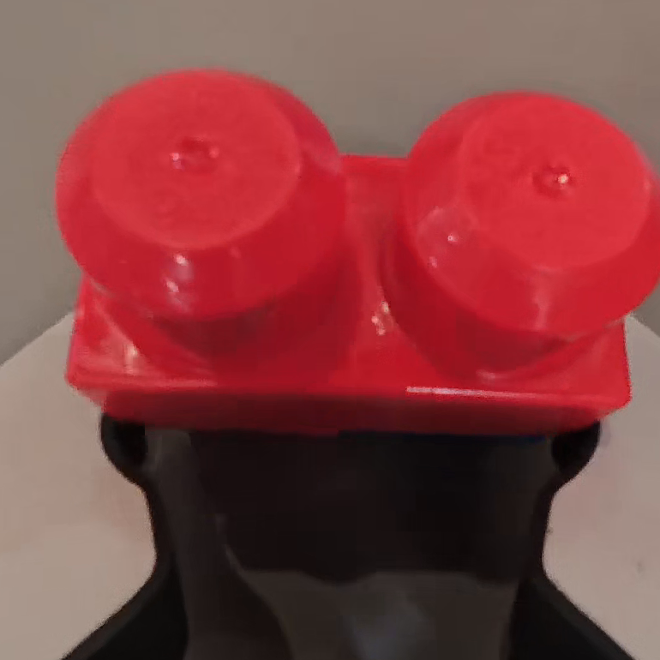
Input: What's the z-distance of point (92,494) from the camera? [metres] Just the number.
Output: 0.082
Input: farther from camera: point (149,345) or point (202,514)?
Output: point (202,514)
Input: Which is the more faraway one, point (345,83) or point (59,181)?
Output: point (345,83)
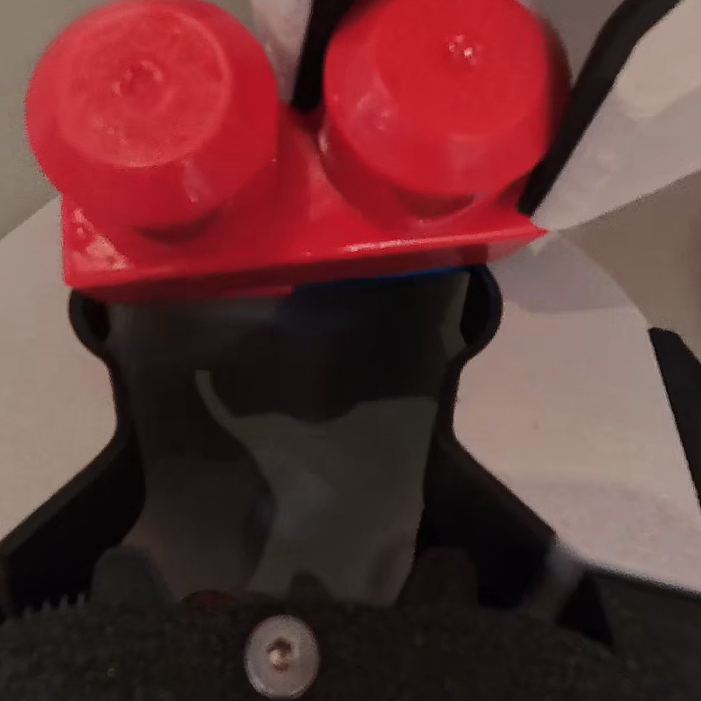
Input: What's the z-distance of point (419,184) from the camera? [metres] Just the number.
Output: 0.063
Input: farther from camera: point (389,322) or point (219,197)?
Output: point (389,322)
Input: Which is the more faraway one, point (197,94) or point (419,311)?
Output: point (419,311)
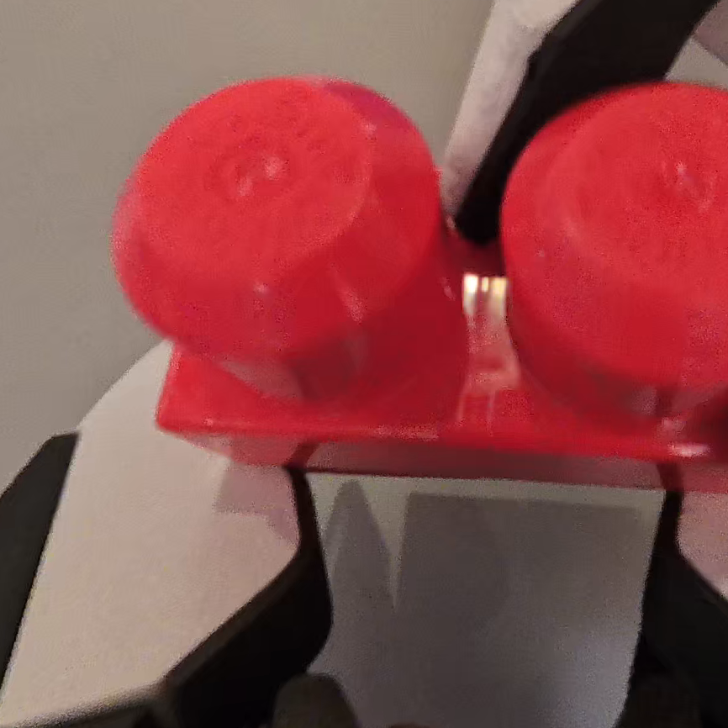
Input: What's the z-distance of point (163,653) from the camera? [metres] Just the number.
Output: 0.069
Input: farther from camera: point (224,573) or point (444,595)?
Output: point (444,595)
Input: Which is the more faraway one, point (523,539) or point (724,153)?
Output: point (523,539)
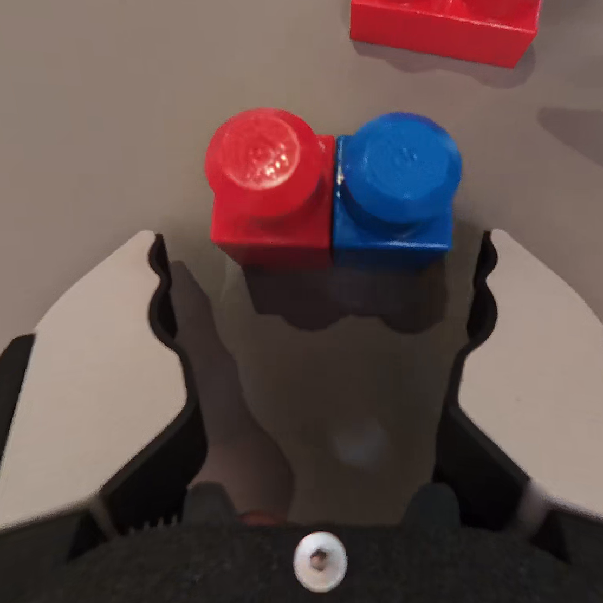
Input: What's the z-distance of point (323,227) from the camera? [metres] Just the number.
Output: 0.110
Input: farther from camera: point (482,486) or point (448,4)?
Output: point (448,4)
